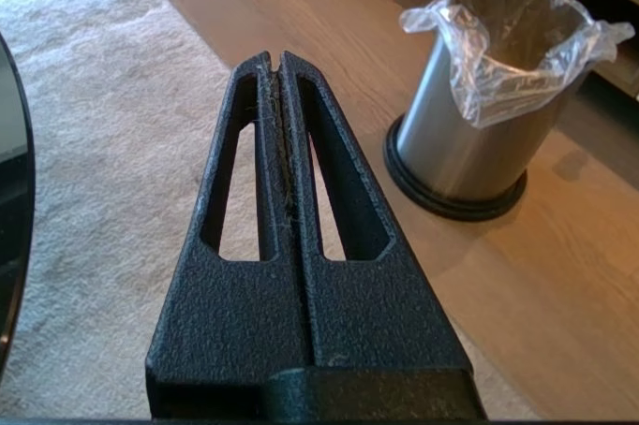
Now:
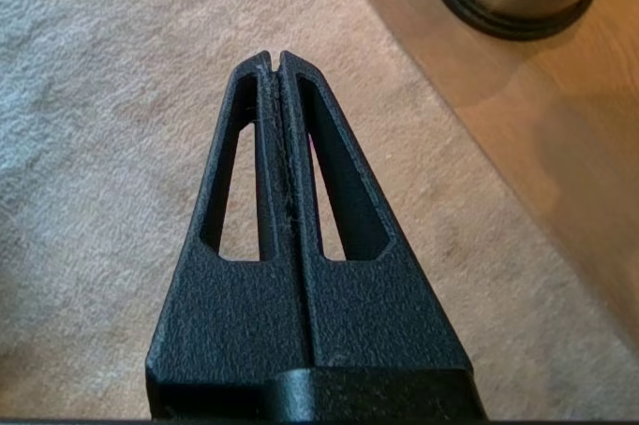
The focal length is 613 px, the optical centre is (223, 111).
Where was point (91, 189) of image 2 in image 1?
[91, 352]
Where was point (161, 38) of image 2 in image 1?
[161, 219]
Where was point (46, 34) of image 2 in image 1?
[61, 215]
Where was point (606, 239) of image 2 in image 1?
[577, 399]
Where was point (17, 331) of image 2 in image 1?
out of view
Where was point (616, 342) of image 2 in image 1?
out of view
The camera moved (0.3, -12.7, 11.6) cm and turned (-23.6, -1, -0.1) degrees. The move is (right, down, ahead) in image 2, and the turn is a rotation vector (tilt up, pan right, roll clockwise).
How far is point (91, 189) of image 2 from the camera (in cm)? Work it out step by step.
In image 1: (91, 352)
Lens distortion: small
With the camera's turn undone = (91, 352) rotated by (23.6, 1, 0.1) degrees = (111, 88)
Shift in y = 88 - 189 = -101 px
Pixels from centre = 88 - 111 = -23 px
Depth = (focal length × move down - pixels from centre × move ahead) / shift = (613 × (-12.7) - (-23) × 11.6) / (-101) = (-7785.1 - (-266.8)) / (-101) = -7518.3 / (-101) = 74.4 cm
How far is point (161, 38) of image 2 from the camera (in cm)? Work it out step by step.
In image 1: (161, 219)
Lens distortion: small
With the camera's turn undone = (161, 219) rotated by (23.6, 1, 0.1) degrees = (171, -37)
Shift in y = -37 - 38 = -75 px
Pixels from centre = -37 - 111 = -148 px
Depth = (focal length × move down - pixels from centre × move ahead) / shift = (613 × (-12.7) - (-148) × 11.6) / (-75) = (-7785.1 - (-1716.8)) / (-75) = -6068.3 / (-75) = 80.9 cm
